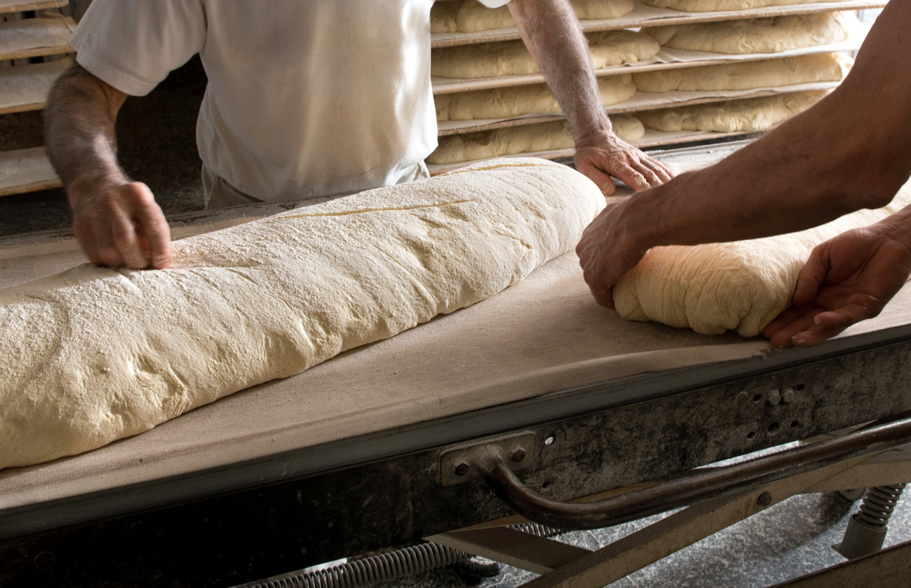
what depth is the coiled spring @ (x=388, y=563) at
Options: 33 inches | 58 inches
58 inches
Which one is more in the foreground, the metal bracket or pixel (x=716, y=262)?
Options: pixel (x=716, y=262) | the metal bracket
the metal bracket
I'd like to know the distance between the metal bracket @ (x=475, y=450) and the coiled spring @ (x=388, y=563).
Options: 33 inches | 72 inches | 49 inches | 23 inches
23 inches
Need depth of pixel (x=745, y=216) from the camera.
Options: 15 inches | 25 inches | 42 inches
42 inches
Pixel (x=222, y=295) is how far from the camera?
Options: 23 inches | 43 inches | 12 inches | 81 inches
43 inches
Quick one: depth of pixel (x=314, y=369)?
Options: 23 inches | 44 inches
44 inches
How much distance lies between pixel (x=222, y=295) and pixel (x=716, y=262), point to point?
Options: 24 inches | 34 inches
24 inches
